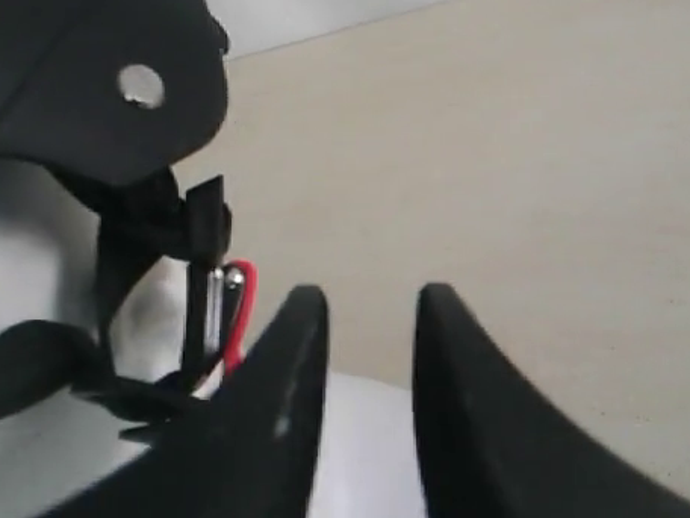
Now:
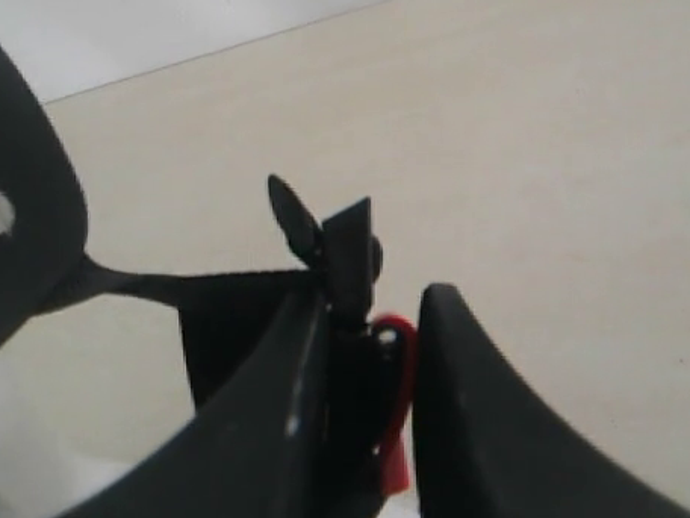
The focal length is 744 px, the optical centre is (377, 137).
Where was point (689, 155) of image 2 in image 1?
[681, 136]
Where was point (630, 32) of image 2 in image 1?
[635, 36]
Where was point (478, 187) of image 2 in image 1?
[500, 163]
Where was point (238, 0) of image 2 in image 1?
[290, 3]
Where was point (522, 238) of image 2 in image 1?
[537, 204]
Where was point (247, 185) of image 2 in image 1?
[294, 163]
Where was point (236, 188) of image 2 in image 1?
[284, 165]
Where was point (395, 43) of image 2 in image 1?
[429, 44]
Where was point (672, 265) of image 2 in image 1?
[663, 224]
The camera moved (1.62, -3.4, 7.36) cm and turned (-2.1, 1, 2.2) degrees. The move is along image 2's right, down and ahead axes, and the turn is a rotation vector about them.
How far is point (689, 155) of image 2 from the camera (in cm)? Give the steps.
In image 1: (681, 136)
Lens distortion: small
Without the rotation = (681, 136) rotated by (2.1, -1, -2.2) degrees = (665, 97)
Parallax in y = 97 - 155 = -58 px
Pixels from centre = 97 - 137 = -40 px
Depth = (focal length * move down - pixels from centre * move ahead) / parallax = (744 * (-3.4) - (-40) * 7.36) / (-58) = (-2529.6 - (-294.4)) / (-58) = -2235.2 / (-58) = 38.5 cm
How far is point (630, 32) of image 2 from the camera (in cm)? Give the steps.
In image 1: (635, 36)
Lens distortion: small
Without the rotation = (635, 36) rotated by (2.1, -1, -2.2) degrees = (617, -1)
Parallax in y = -1 - 32 = -33 px
Pixels from centre = -1 - 137 = -138 px
Depth = (focal length * move down - pixels from centre * move ahead) / parallax = (744 * (-3.4) - (-138) * 7.36) / (-33) = (-2529.6 - (-1015.68)) / (-33) = -1513.92 / (-33) = 45.9 cm
